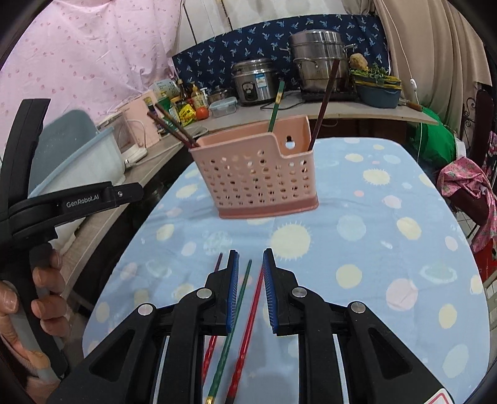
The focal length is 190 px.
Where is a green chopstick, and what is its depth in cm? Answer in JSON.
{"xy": [225, 355], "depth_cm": 17.7}
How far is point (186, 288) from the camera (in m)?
0.27
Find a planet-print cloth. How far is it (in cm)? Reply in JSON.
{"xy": [382, 241], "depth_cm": 22.9}
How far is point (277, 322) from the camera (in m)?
0.06
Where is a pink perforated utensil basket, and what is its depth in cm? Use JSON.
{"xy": [251, 170], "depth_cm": 28.3}
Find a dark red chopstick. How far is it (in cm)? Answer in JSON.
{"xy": [213, 340], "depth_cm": 19.4}
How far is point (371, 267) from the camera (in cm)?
21.0
